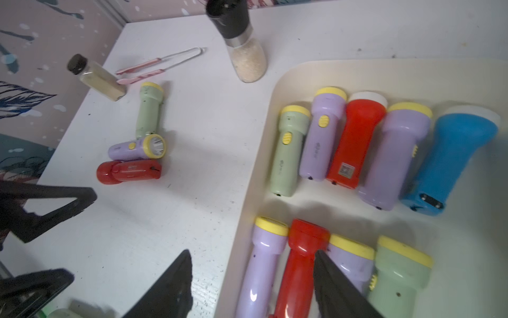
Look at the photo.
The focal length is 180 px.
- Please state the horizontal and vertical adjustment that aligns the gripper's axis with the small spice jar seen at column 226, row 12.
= left 1.5 inches, then up 5.6 inches
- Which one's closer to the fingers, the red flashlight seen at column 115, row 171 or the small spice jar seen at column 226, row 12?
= small spice jar
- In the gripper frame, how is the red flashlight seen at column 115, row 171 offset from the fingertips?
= left 10.4 inches, then down 3.4 inches, then forward 9.0 inches
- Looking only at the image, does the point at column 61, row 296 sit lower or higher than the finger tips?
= lower
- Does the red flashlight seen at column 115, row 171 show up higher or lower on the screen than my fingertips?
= higher
